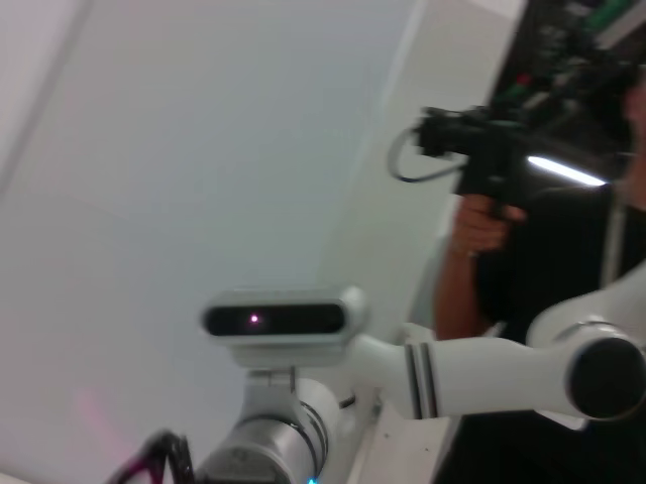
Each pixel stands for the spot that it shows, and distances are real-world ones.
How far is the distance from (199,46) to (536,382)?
1.735ft

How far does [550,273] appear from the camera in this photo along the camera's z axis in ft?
2.562

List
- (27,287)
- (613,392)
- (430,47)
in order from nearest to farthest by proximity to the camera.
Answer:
(613,392) < (27,287) < (430,47)

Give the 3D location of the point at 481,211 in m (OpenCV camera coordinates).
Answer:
(0.199, -0.040, 0.740)

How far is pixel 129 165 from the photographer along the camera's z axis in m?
0.729

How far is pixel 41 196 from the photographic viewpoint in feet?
2.350

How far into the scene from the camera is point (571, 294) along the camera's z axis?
75.8 cm

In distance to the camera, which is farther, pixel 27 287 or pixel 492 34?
pixel 492 34

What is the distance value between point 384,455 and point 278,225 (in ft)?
2.918

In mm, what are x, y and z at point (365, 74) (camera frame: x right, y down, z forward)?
(61, -211, 762)

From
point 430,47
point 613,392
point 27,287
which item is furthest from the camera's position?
point 430,47

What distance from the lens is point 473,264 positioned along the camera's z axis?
80.0 cm

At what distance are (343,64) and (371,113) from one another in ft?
0.229

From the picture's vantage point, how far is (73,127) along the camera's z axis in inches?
28.42

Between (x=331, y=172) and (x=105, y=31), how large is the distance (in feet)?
1.024

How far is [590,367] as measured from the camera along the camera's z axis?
0.493m

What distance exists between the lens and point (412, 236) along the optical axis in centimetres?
145.4

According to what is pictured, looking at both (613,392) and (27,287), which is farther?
(27,287)

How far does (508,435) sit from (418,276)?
2.292 ft

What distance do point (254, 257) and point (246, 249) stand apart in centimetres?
1.4

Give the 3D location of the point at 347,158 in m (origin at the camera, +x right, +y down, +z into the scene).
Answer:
(0.039, -0.106, 0.757)

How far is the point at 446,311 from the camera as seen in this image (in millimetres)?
843

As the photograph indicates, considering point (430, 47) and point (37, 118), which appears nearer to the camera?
point (37, 118)
